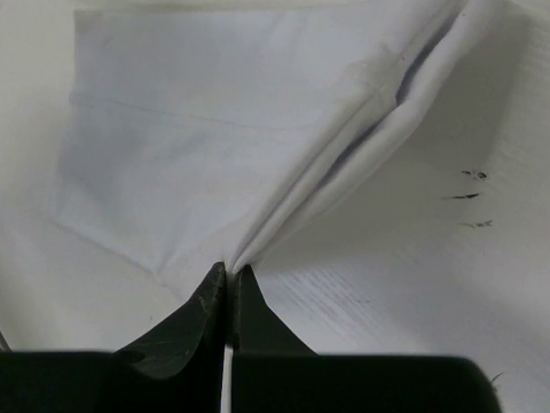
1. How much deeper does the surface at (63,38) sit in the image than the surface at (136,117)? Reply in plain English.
The depth of the surface at (63,38) exceeds that of the surface at (136,117) by 6.0 cm.
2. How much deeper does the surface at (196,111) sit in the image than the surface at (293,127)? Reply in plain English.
The depth of the surface at (196,111) exceeds that of the surface at (293,127) by 4.5 cm.
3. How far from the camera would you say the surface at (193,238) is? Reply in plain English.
The surface at (193,238) is at a depth of 29.9 cm.
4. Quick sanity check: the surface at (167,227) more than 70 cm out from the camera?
Nope
